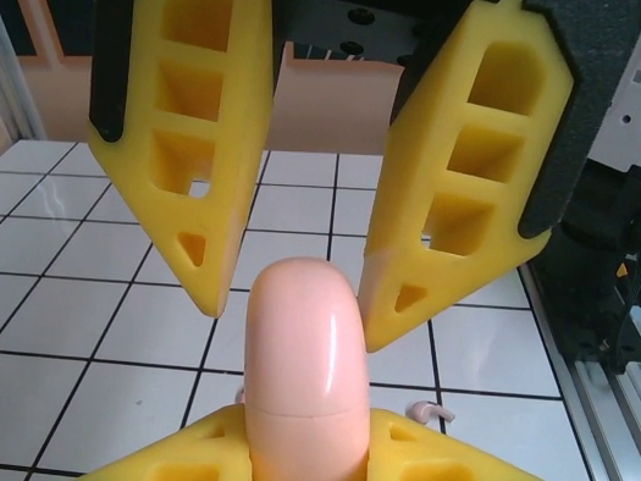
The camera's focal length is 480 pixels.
the case at (305, 369) vs the spot at (136, 436) closest	the case at (305, 369)
farthest of the spot at (539, 354) and the spot at (349, 464)	the spot at (539, 354)
the spot at (613, 195) distance from viewpoint	0.393 m
the spot at (21, 438) → the case at (305, 369) length	0.383 m
depth at the spot at (21, 438)	0.350 m
estimated depth of the spot at (44, 474)	0.330 m
